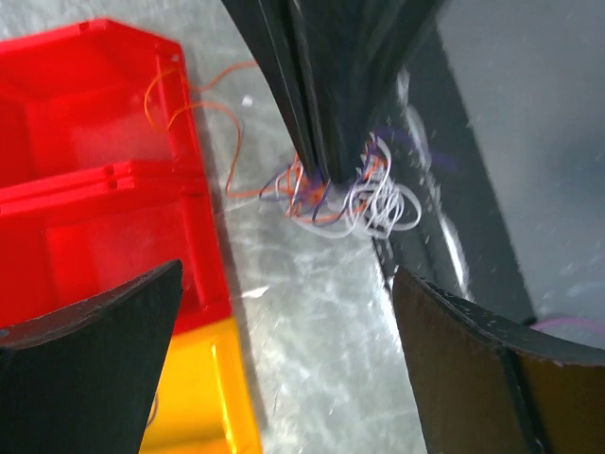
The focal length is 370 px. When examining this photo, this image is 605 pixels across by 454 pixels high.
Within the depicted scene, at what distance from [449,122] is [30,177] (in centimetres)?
39.0

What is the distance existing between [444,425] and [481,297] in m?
0.268

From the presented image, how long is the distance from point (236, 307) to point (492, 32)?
35.0cm

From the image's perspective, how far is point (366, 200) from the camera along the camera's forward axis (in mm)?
326

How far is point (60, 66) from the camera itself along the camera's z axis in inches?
11.91

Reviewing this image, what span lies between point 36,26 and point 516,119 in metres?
0.465

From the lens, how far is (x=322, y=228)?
34.0cm

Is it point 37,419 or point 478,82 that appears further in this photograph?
point 478,82

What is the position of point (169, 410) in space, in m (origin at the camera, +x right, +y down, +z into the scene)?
(-0.119, 0.164, 0.332)

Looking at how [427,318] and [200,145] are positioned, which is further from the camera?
[200,145]

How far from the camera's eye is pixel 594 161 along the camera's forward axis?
33.6cm

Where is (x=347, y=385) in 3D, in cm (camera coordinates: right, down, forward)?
(4.2, 14.1, 33.3)

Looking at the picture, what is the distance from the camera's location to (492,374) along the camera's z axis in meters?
0.071

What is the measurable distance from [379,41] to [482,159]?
0.284m

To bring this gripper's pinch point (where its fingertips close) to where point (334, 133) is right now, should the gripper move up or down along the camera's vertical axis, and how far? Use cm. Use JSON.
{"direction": "up", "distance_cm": 4.6}

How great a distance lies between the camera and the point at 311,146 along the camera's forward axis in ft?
0.397

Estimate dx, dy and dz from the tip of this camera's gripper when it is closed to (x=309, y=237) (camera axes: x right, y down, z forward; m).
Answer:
(0.014, -0.010, 0.191)

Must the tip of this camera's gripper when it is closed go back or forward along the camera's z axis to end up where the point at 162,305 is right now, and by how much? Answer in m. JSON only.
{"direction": "back", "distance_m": 0.021}

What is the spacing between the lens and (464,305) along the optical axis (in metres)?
0.100

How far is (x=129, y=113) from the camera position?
34.7cm

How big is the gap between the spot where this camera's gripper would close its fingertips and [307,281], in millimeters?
192

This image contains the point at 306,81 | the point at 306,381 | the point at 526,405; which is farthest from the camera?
the point at 306,381

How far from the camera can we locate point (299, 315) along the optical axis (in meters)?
0.337

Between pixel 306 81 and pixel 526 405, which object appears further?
pixel 306 81

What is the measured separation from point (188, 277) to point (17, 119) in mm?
214

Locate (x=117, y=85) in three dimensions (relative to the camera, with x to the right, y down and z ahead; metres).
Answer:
(-0.174, -0.136, 0.347)

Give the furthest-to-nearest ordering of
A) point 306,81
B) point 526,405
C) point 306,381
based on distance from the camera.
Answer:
point 306,381
point 306,81
point 526,405
